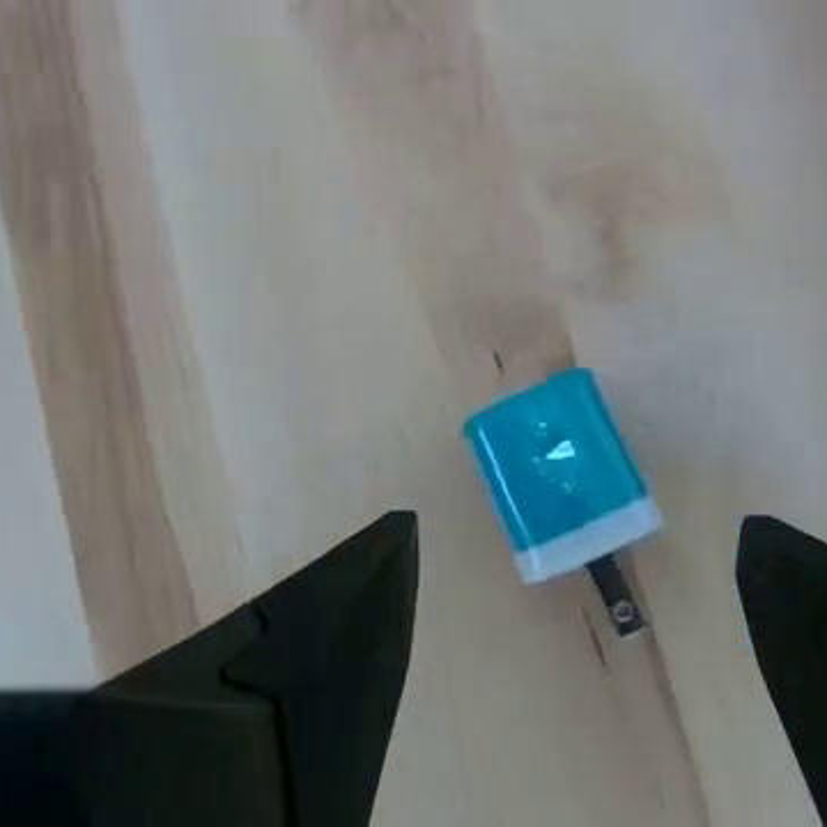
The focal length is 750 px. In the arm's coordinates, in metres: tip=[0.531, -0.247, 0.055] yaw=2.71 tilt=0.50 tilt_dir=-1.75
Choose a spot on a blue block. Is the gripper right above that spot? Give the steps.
Blue block: pixel (573, 504)
Spot straight below the gripper: (590, 540)
Offset right in the image ≈ -0.003 m
Offset up in the image ≈ 0.006 m
Image right, in the arm's axes = (cos(yaw), sin(yaw)) = (cos(2.71), sin(2.71)) = (-0.908, 0.418)
Image up, in the arm's axes = (-sin(yaw), cos(yaw)) = (-0.418, -0.908)
Move = offset right · image right + offset up · image up = -0.003 · (-0.908, 0.418) + 0.006 · (-0.418, -0.908) = (0.000, -0.007) m
Target = tip + move = (0.531, -0.247) + (0.000, -0.007) = (0.531, -0.254) m
Distance to move = √(0.000² + (-0.007)²) = 0.007 m
Lined up (within 0.02 m)? 0.007 < 0.02, so yes
